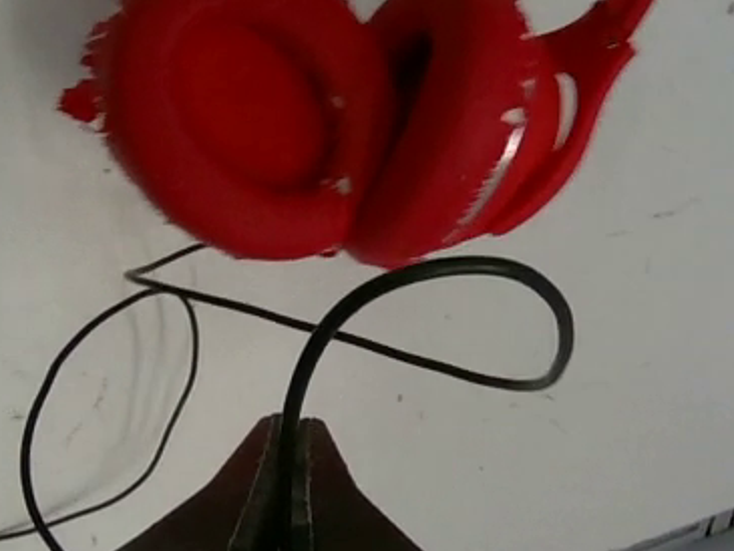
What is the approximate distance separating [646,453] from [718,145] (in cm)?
22.2

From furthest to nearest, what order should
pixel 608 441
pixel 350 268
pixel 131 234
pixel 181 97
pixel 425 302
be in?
pixel 608 441 → pixel 425 302 → pixel 350 268 → pixel 131 234 → pixel 181 97

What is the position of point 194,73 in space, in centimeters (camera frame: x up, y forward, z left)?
(5.0, 19.9, 4.3)

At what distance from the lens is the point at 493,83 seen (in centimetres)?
20.5

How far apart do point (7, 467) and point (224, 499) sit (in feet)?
0.940

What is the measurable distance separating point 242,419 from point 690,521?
0.423m

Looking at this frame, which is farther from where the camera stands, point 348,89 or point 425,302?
point 425,302

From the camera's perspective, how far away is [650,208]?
1.508 ft

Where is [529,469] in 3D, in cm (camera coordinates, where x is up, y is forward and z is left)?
(-12.6, 50.6, -10.5)

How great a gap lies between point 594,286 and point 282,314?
19.5 cm

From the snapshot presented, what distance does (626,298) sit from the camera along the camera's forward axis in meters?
0.482

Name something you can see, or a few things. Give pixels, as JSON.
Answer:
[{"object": "thin black cable", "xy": [481, 268]}]

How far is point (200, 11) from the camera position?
0.197 meters

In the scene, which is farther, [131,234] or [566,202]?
[566,202]

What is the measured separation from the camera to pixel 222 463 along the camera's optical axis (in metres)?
0.109

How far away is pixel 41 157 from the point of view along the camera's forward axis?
0.296m

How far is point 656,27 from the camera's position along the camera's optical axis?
1.344ft

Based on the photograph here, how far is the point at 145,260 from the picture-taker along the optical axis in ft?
1.086
